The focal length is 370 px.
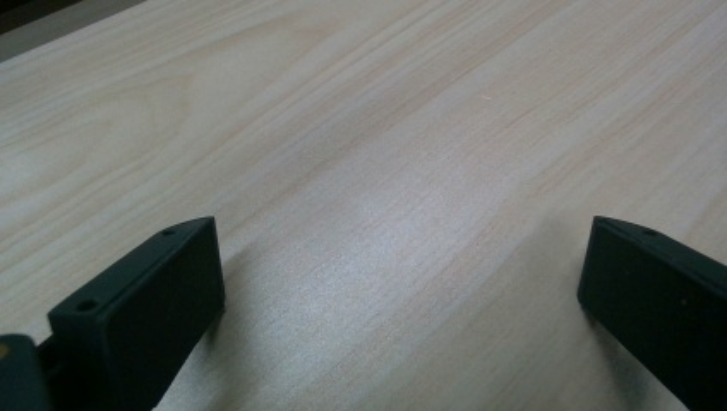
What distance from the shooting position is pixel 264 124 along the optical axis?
15.8 centimetres

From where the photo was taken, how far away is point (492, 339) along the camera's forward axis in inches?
4.74

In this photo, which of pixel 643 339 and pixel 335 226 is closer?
pixel 643 339

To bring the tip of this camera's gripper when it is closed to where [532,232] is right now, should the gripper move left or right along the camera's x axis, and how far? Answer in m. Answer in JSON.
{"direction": "right", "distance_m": 0.053}

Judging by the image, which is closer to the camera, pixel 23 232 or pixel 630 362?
pixel 630 362

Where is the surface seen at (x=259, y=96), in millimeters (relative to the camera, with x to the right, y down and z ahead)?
(-46, -49, 165)

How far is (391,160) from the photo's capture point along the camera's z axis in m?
0.150

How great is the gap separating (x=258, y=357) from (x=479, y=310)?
2.93 inches

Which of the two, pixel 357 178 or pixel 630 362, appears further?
pixel 357 178

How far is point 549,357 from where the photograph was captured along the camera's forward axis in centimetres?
11.8

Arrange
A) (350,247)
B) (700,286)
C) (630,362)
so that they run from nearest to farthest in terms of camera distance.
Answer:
(700,286) < (630,362) < (350,247)

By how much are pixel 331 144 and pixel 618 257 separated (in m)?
0.106

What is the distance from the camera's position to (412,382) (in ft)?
0.378

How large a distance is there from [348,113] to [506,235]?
8.1 centimetres

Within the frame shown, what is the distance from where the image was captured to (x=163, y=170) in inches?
5.85

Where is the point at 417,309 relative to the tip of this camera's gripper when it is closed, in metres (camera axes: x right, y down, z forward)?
(0.009, 0.027, 0.012)

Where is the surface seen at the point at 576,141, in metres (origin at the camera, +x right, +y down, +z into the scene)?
(0.090, -0.027, 0.156)

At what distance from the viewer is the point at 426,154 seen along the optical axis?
0.507 feet

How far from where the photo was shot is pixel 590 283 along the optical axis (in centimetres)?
9.2

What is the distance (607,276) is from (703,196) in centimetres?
9.5

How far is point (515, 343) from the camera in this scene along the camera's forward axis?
0.120 meters

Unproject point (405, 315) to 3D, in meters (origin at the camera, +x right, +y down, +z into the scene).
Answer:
(0.014, 0.037, 0.125)

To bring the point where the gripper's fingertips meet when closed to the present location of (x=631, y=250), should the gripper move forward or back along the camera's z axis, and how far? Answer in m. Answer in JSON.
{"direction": "back", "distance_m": 0.037}

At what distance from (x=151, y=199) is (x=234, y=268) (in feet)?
0.146

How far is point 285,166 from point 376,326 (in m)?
0.070

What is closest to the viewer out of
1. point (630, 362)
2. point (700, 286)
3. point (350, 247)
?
point (700, 286)

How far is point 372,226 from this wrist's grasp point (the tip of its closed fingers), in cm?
2.7
